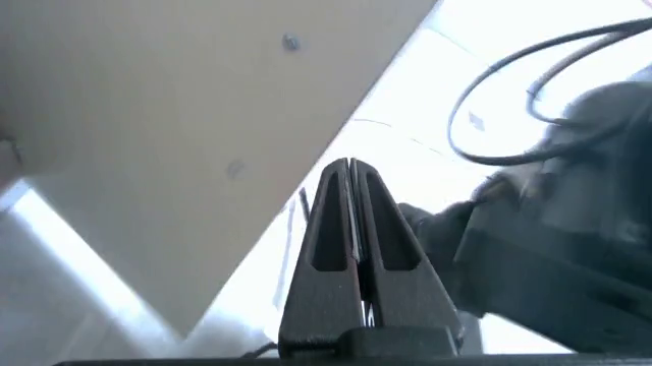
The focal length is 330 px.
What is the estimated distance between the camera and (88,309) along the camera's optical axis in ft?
1.932

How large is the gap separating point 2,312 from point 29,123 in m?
0.318

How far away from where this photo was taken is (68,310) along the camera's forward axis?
1.877 feet

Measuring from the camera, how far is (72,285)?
1.946 ft

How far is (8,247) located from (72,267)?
0.101 meters

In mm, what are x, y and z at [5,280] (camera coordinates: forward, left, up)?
(544, 530, -155)

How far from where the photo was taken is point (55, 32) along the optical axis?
336 mm

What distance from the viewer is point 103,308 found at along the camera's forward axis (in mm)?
602

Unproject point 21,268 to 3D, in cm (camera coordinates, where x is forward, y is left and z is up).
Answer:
(56.2, 52.0, -14.1)

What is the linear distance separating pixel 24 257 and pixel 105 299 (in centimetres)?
14.9

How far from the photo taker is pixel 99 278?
62.5 centimetres

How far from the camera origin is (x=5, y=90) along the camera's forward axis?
1.357 ft

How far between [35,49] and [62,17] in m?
0.070

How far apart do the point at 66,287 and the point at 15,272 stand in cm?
7.7

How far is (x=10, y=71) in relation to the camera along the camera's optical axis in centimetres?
38.9

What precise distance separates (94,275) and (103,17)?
1.644 ft

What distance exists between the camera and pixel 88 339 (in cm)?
57.0

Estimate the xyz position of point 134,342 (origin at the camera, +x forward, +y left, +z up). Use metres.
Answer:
(0.604, 0.350, -0.286)
